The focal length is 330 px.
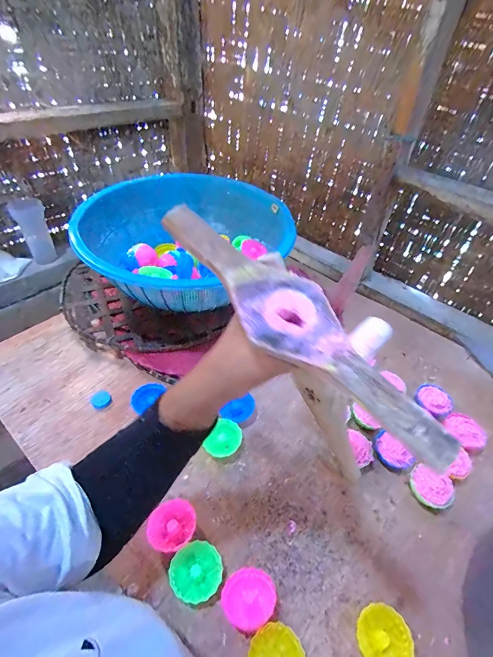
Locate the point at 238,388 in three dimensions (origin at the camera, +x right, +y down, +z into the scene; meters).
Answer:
(-0.007, 0.050, 0.277)

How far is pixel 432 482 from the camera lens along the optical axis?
0.487 m

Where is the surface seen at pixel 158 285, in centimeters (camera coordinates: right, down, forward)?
(-14.0, -6.9, 52.9)

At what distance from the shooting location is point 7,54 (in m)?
0.708

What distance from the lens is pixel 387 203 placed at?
29.91 inches

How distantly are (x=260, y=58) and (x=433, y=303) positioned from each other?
0.769m

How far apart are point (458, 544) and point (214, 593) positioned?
344 millimetres

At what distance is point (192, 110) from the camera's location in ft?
3.325

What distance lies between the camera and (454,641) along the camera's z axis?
1.302 ft

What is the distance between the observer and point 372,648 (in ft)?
1.230

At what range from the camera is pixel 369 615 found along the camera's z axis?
0.392m

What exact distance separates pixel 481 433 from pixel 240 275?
54.0 centimetres

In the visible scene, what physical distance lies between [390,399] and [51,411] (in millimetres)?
533

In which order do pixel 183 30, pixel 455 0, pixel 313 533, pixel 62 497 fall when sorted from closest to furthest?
pixel 62 497 < pixel 313 533 < pixel 455 0 < pixel 183 30

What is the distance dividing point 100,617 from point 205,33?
1179 millimetres

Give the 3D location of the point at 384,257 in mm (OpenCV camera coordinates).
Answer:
(381, -197, 921)

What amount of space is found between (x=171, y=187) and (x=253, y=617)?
0.816m

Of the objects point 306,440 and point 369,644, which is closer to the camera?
point 369,644

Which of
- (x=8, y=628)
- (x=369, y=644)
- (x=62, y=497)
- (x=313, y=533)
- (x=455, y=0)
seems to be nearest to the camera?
(x=8, y=628)

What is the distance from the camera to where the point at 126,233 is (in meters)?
0.770

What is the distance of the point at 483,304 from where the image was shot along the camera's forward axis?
81.3 centimetres

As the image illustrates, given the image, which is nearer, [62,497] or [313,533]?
[62,497]
